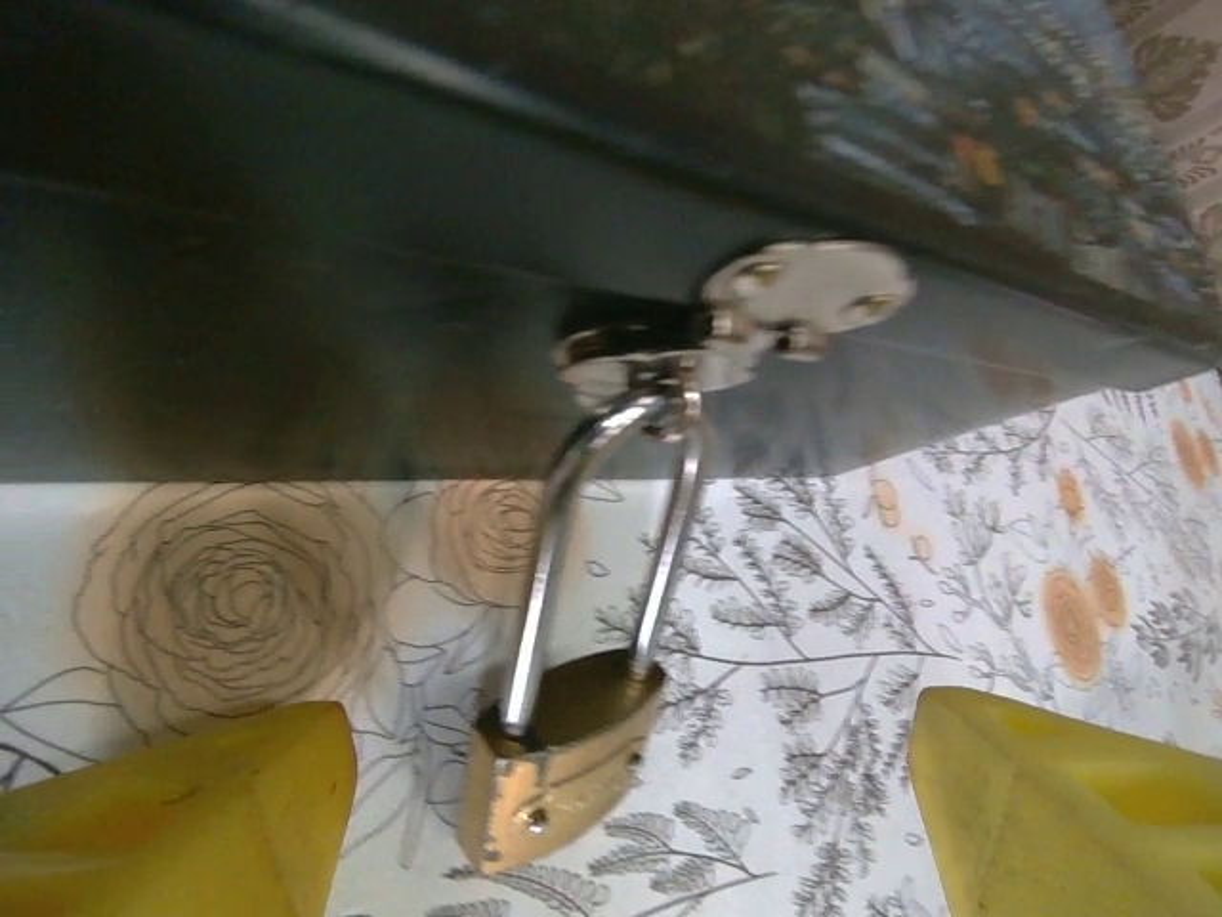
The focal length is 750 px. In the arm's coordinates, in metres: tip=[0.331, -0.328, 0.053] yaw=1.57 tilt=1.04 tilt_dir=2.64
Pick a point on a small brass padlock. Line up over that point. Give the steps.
Small brass padlock: pixel (558, 749)
Going straight down, the gripper lands at: (593, 735)
Gap right in the picture ≈ -0.005 m
Gap up in the picture ≈ -0.002 m
Picture right, in the arm's axes = (cos(yaw), sin(yaw)) = (cos(1.57), sin(1.57)) = (0.001, 1.000)
Picture up, in the arm's axes = (-sin(yaw), cos(yaw)) = (-1.000, 0.001)
Move = gap right · picture right + gap up · picture up = -0.005 · (0.001, 1.000) + (-0.002) · (-1.000, 0.001) = (0.002, -0.005) m
New position = tip + move = (0.331, -0.328) + (0.002, -0.005) = (0.333, -0.333) m
Length of the move = √(0.002² + (-0.005)²) = 0.005 m
Lined up already (within 0.02 m)? 0.005 < 0.02, so yes
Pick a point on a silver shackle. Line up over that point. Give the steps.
Silver shackle: pixel (655, 405)
Going straight down, the gripper lands at: (593, 735)
Gap right in the picture ≈ -0.016 m, ignoring height (the point only appears right of the landing spot because of the viewpoint)
Gap up in the picture ≈ 0.031 m
Picture right, in the arm's axes = (cos(yaw), sin(yaw)) = (cos(1.57), sin(1.57)) = (0.001, 1.000)
Picture up, in the arm's axes = (-sin(yaw), cos(yaw)) = (-1.000, 0.001)
Move = gap right · picture right + gap up · picture up = -0.016 · (0.001, 1.000) + 0.031 · (-1.000, 0.001) = (-0.031, -0.016) m
New position = tip + move = (0.331, -0.328) + (-0.031, -0.016) = (0.300, -0.344) m
Length of the move = √((-0.031)² + (-0.016)²) = 0.035 m
Lined up already (within 0.02 m)? 0.035 ≥ 0.02, so no
